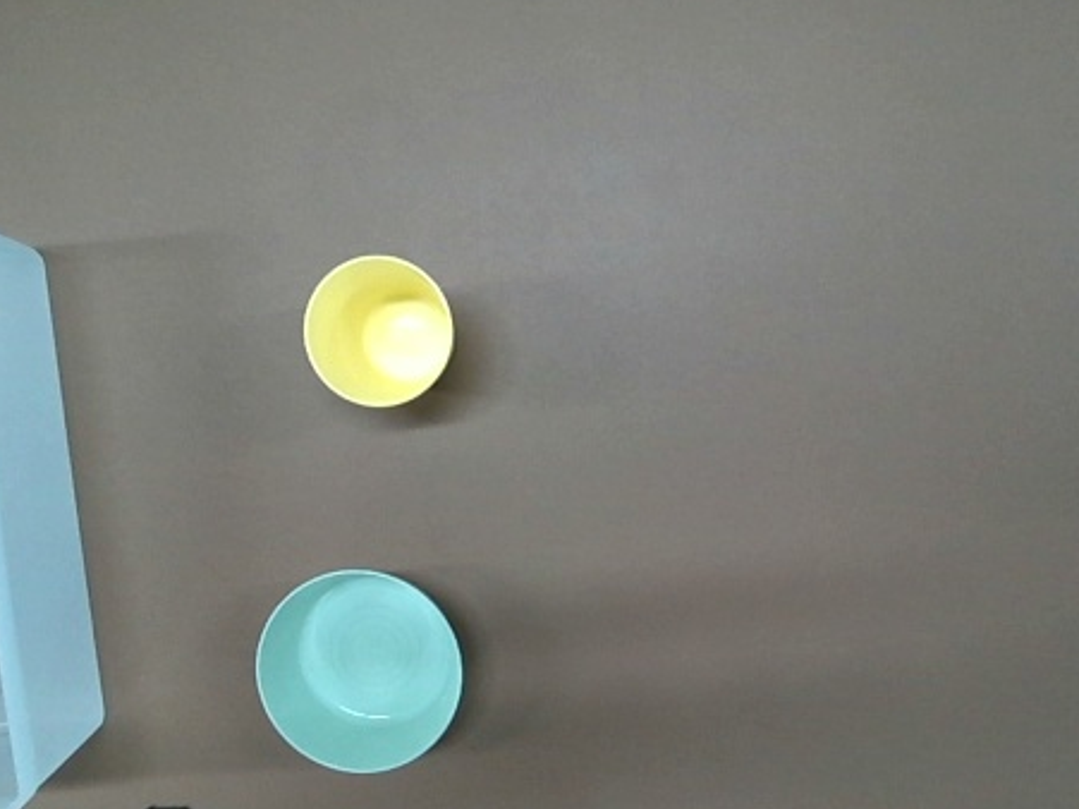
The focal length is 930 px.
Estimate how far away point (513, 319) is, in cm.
54.8
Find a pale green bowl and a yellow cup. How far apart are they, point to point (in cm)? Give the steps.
Pale green bowl: at (362, 668), depth ≈ 57.6 cm
Yellow cup: at (381, 331), depth ≈ 54.9 cm
Gap in the image plane ≈ 20.6 cm
Depth gap = 57.6 - 54.9 = 2.7 cm
Distance = sqrt(gap in the image plane^2 + depth gap^2) = sqrt(20.6^2 + 2.7^2) = 20.8 cm
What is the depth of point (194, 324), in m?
0.558
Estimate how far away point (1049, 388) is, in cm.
53.7
